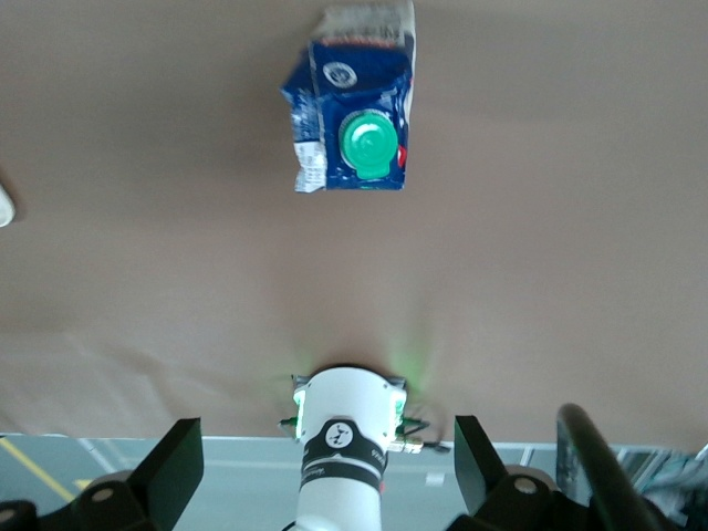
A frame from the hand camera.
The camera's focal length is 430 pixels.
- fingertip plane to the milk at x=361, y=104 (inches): 3
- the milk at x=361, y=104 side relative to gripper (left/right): right
